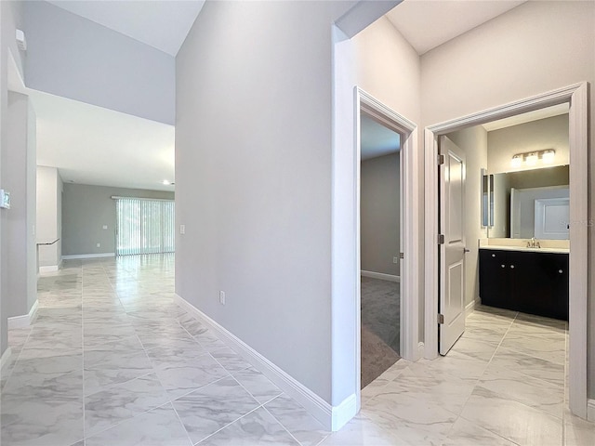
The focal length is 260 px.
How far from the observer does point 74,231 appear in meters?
8.44

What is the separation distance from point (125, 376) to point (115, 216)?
29.7 feet

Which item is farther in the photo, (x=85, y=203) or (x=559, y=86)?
(x=85, y=203)

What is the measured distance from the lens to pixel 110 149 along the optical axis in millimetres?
4781

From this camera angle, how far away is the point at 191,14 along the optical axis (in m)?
3.00

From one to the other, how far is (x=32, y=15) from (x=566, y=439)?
5.62 m

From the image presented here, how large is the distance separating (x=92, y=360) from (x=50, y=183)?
6193 millimetres

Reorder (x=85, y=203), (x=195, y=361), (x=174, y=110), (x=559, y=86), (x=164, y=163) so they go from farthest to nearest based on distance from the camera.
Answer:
(x=85, y=203), (x=164, y=163), (x=174, y=110), (x=195, y=361), (x=559, y=86)

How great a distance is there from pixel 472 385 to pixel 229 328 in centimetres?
196

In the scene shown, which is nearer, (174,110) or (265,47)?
(265,47)

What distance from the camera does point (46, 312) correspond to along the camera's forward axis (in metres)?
3.27

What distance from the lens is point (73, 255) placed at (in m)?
8.48

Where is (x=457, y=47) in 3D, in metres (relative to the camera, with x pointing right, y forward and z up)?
(1.33, 2.16, 1.45)

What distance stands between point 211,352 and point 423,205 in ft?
7.39

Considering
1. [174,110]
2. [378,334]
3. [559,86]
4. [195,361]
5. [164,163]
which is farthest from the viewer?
[164,163]

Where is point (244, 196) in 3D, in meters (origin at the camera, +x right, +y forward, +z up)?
(-0.43, 2.13, 0.22)

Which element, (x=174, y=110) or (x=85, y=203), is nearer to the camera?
(x=174, y=110)

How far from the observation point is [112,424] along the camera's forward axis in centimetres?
142

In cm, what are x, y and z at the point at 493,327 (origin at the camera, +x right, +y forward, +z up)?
(221, 295, -118)

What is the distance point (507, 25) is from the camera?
6.27 feet

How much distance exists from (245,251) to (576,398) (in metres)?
2.31

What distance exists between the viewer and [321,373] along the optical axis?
147 centimetres

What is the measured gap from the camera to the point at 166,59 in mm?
3658
